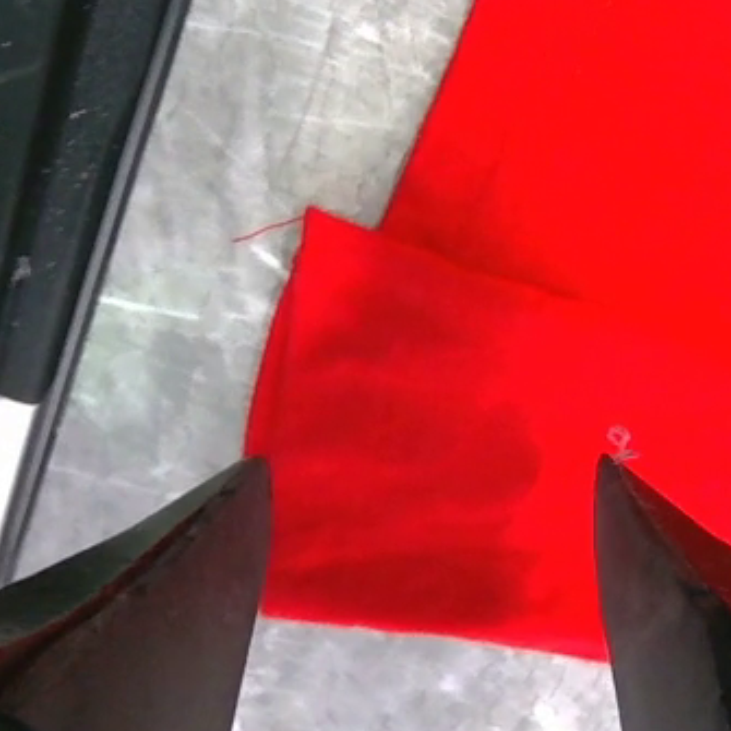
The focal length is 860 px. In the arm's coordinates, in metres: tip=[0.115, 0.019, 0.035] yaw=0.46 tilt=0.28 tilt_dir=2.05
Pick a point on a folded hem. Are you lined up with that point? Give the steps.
Folded hem: at (441, 485)
Where the gripper would land: (432, 393)
Gap right in the image ~ 0.002 m
Gap up in the image ~ -0.023 m
Image right, in the arm's axes = (cos(yaw), sin(yaw)) = (cos(0.46), sin(0.46)) = (0.896, 0.444)
Image up, in the arm's axes = (-sin(yaw), cos(yaw)) = (-0.444, 0.896)
Move = gap right * image right + gap up * image up = 0.002 * (0.896, 0.444) + (-0.023) * (-0.444, 0.896) = (0.012, -0.020) m
Target = tip + move = (0.115, 0.019) + (0.012, -0.020) = (0.127, -0.001) m
Distance to move = sqrt(0.012**2 + (-0.020)**2) = 0.023 m
Lined up (within 0.02 m)? 0.023 >= 0.02, so no
